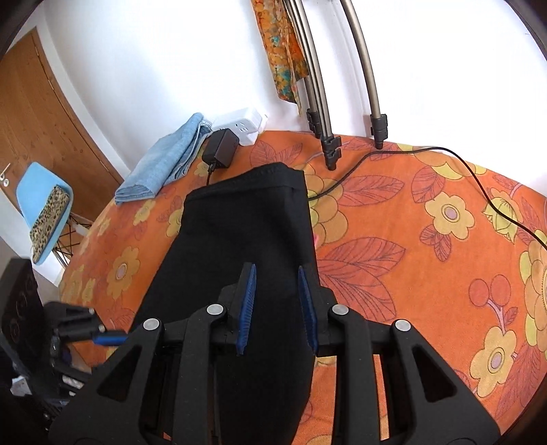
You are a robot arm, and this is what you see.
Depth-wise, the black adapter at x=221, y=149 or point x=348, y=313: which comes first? Point x=348, y=313.
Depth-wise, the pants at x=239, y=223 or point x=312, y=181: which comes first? The pants at x=239, y=223.
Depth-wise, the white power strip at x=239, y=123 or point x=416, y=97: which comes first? Point x=416, y=97.
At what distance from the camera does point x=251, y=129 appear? 13.0 in.
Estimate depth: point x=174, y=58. 12.6 in.
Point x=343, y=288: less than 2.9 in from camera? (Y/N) N.
